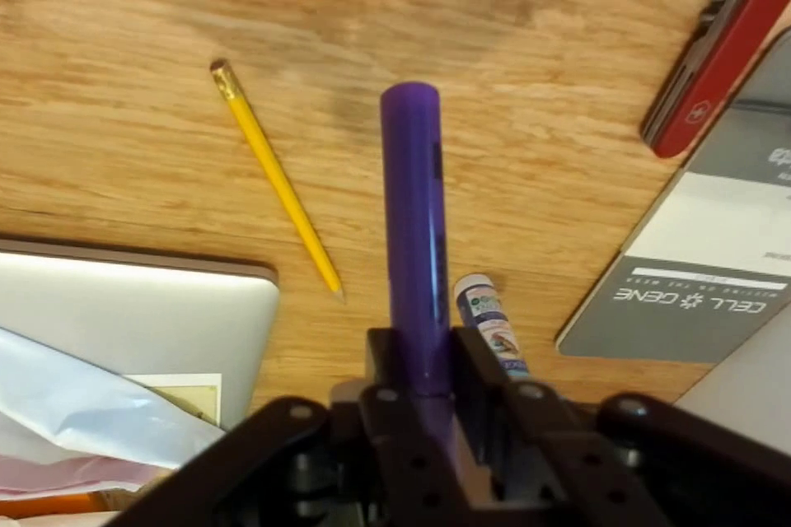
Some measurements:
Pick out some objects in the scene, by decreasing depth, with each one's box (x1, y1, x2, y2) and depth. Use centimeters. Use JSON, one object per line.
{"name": "yellow pencil", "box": [210, 60, 344, 302], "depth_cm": 23.9}
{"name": "red pocket knife", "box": [642, 0, 789, 158], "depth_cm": 22.8}

